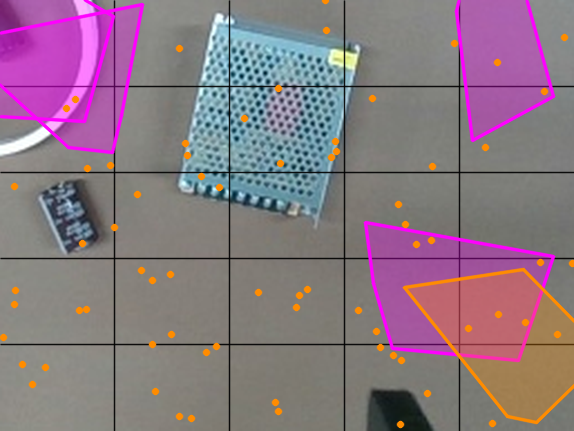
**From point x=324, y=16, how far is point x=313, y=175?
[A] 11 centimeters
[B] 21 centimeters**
A

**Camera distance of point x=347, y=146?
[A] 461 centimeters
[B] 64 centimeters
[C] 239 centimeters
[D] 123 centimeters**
B

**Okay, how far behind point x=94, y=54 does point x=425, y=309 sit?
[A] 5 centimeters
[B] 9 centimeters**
B

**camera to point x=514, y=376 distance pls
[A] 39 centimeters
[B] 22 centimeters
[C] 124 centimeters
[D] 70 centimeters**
D

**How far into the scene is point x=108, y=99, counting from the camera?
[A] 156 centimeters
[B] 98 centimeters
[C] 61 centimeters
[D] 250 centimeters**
C

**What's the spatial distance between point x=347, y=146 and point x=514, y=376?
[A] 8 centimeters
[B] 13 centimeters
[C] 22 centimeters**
C

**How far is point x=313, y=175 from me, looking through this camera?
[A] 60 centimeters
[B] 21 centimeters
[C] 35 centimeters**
A

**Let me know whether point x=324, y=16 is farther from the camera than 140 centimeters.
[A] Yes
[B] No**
B

